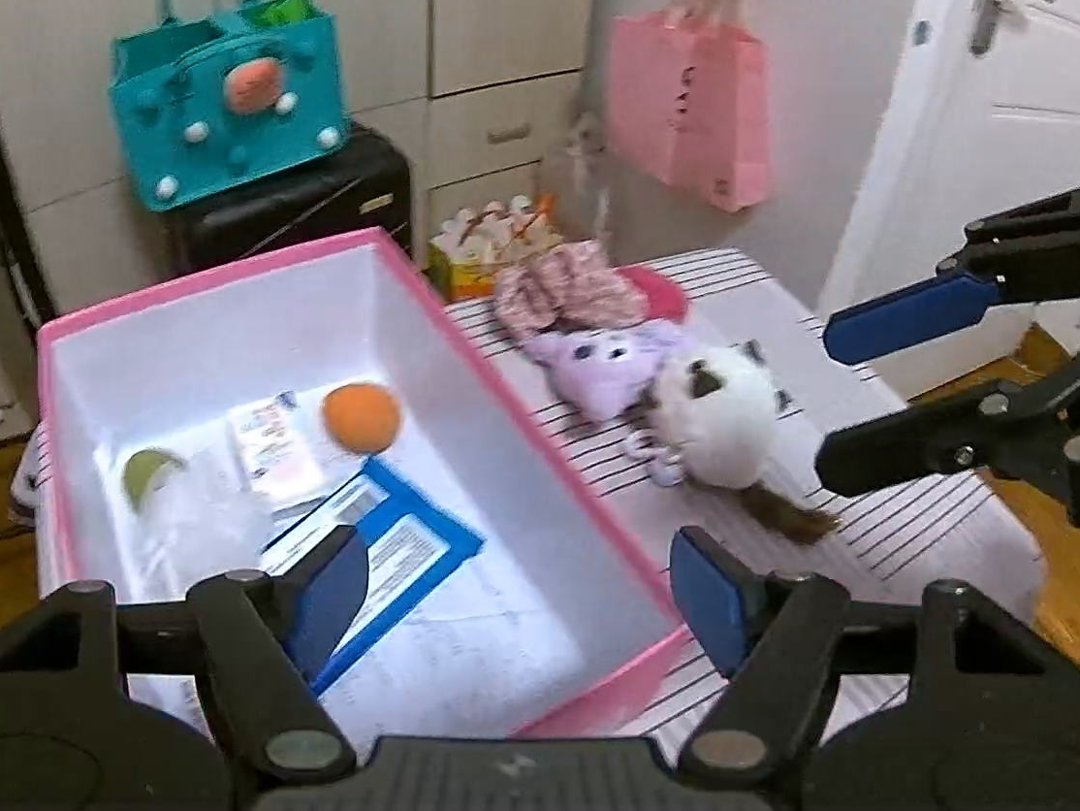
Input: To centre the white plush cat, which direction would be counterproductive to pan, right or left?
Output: left
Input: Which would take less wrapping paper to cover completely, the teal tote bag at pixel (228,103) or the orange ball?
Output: the orange ball
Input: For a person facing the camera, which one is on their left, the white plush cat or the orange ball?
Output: the white plush cat
